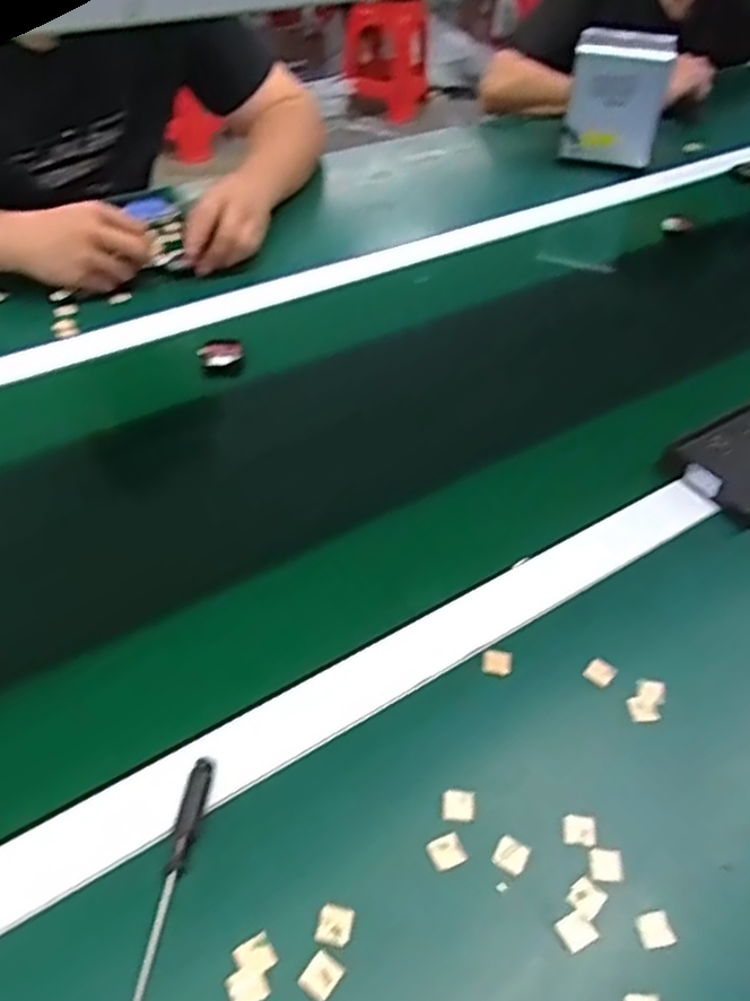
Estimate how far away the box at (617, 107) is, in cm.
110.5
